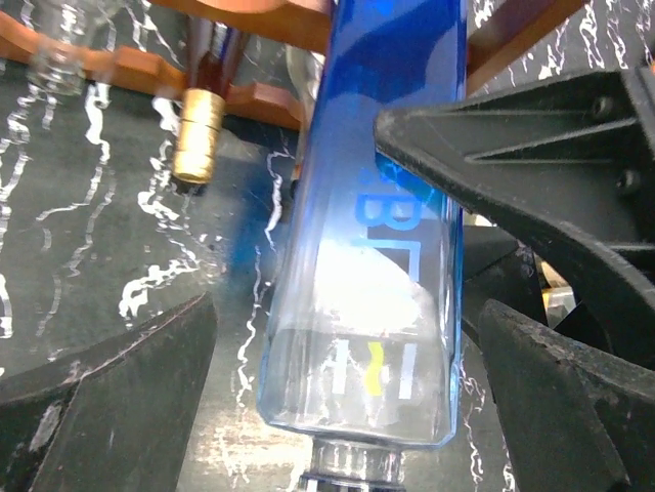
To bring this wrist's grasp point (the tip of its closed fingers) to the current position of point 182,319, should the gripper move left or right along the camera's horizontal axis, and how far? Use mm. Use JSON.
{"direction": "left", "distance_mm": 45}

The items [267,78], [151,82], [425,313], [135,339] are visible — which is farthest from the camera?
[267,78]

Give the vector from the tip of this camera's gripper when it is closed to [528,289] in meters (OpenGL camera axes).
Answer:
(0.084, 0.000, -0.044)

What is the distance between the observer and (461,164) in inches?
5.34

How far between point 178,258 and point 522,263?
0.251 m

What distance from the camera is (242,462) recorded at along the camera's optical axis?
1.099 ft

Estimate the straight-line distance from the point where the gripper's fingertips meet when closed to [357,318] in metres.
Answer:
0.007

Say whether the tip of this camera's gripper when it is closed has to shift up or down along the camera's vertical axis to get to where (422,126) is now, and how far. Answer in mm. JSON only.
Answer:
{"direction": "up", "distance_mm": 59}

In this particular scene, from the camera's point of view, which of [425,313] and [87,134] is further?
[87,134]

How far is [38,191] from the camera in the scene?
32.6 cm

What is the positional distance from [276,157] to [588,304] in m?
0.308

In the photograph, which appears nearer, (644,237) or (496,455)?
(644,237)

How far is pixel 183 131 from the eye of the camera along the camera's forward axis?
0.320 m

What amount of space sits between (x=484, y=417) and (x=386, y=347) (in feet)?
1.035

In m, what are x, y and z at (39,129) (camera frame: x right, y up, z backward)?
(-0.210, 0.085, -0.332)

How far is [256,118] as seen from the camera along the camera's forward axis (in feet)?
1.224

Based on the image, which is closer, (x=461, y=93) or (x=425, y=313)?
(x=425, y=313)

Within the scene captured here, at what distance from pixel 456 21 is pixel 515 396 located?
163mm

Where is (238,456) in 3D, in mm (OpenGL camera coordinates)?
(-67, -159, -335)

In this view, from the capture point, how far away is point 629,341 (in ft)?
0.337

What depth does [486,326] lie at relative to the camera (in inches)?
5.42

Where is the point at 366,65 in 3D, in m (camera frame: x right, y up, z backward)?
(0.017, 0.076, -0.185)

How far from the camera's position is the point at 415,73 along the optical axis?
0.183 metres

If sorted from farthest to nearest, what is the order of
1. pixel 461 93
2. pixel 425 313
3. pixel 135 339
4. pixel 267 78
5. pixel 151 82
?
pixel 267 78 > pixel 151 82 > pixel 461 93 > pixel 425 313 > pixel 135 339

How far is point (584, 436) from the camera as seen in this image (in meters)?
0.079

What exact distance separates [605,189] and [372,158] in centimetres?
7.8

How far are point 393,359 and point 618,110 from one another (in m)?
0.102
